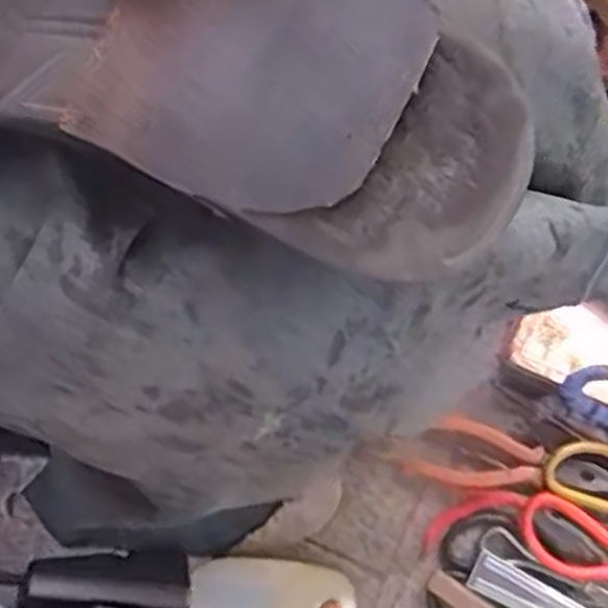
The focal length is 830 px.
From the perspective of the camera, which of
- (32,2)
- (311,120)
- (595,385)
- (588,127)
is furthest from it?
(595,385)

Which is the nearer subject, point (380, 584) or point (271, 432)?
point (271, 432)

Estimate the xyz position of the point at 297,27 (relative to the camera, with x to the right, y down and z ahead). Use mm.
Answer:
(-2, -82, 241)

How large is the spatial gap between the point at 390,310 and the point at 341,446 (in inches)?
2.92

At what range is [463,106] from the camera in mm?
237

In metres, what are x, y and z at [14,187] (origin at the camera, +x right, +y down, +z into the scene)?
(-0.095, -0.039, 0.279)

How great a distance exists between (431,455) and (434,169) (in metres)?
0.440

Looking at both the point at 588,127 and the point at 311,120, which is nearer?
the point at 311,120

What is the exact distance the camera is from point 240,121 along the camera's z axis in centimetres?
23.9

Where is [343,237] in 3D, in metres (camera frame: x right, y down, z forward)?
(0.011, -0.019, 0.232)

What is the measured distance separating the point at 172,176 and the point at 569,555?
499 millimetres

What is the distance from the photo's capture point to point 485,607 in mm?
616

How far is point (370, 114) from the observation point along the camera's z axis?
0.232m

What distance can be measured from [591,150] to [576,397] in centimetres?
33.1

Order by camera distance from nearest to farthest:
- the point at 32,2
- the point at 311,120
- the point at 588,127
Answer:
the point at 311,120 < the point at 32,2 < the point at 588,127

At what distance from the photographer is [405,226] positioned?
0.230 m

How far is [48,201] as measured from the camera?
277mm

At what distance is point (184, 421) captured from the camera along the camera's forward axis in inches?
12.01

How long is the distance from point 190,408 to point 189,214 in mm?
72

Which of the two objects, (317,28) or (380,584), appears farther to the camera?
(380,584)

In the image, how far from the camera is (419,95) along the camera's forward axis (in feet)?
0.777

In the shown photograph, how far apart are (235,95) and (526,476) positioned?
1.537ft

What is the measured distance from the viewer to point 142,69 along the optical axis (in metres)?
0.246
